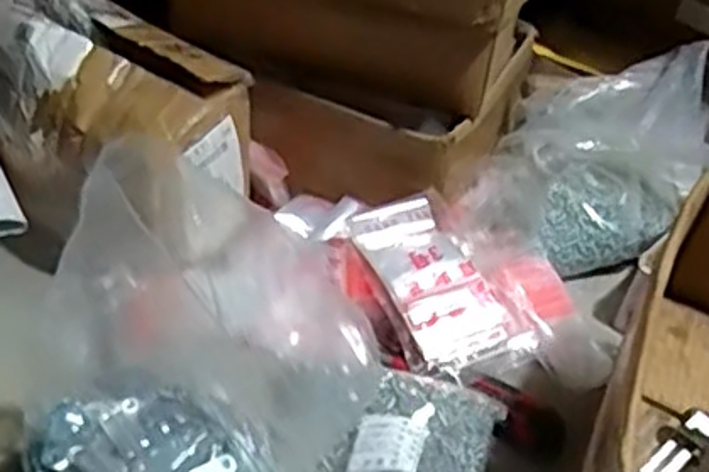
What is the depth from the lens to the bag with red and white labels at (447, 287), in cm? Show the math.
Edge pixels: (423, 196), (507, 370)
Actual size parallel to the image plane ≈ 16.0 cm
Size in the image = √((507 − 423)² + (370 − 196)²) = 193 px
Focal length ≈ 950 px
Depth = focal length × actual size / size in the image = 950 × 16.0 / 193 = 78.8 cm
